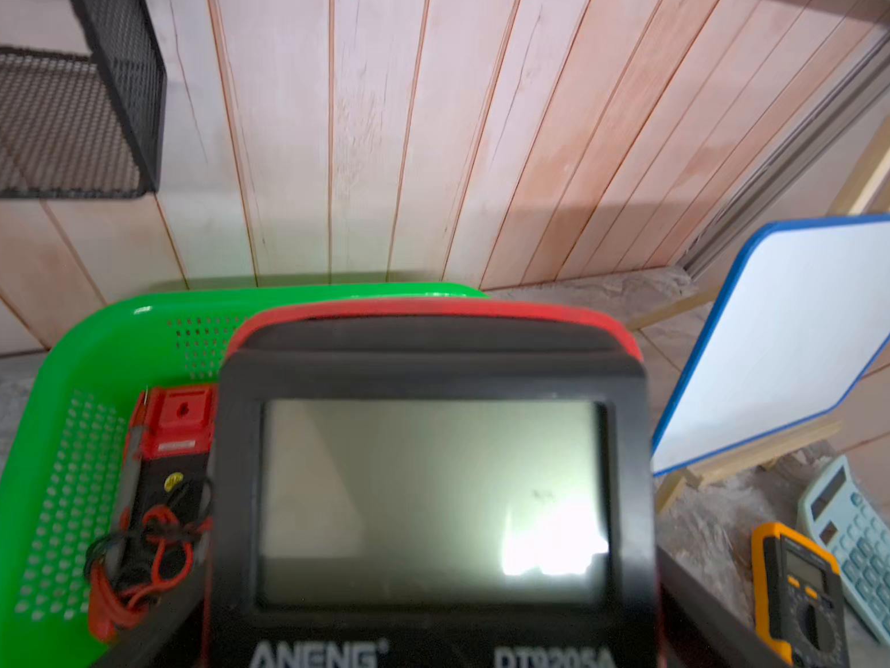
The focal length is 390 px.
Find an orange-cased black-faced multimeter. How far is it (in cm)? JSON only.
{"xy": [795, 571], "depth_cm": 37.5}
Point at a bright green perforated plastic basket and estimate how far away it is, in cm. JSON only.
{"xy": [157, 339], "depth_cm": 32.0}
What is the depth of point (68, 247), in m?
0.317
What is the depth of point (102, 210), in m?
0.306
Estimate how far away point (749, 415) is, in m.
0.351
